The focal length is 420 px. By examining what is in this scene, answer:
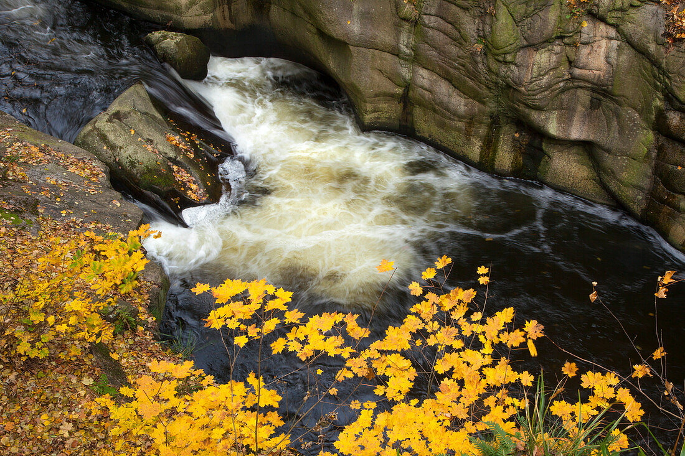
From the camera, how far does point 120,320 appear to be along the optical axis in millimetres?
4125

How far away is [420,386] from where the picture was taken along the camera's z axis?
4461 mm

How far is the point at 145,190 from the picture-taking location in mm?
6328

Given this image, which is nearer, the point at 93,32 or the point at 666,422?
the point at 666,422

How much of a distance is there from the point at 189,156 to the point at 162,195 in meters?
0.92

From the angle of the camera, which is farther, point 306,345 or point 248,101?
point 248,101

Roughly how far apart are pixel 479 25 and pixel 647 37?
94.7 inches

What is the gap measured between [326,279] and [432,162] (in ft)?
12.7

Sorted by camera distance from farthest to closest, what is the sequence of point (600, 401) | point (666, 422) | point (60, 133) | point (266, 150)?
point (266, 150)
point (60, 133)
point (666, 422)
point (600, 401)

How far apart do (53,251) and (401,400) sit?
138 inches

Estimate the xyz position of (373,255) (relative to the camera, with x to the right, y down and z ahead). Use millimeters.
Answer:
(458, 408, 6184)

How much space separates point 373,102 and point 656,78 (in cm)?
464

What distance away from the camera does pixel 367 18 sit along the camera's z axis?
7.79 metres

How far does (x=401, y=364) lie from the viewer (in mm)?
4047

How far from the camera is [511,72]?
7.08 metres

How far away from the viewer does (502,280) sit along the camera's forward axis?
5.94 metres

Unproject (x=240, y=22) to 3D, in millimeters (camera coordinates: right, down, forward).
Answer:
(-2291, -4624, 9555)

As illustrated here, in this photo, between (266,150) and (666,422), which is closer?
(666,422)

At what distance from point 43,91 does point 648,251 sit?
993 centimetres

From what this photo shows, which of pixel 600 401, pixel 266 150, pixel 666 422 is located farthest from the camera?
pixel 266 150

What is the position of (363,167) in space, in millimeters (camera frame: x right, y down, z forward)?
(412, -1171, 8148)

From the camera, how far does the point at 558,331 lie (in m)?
5.21

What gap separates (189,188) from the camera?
6652mm
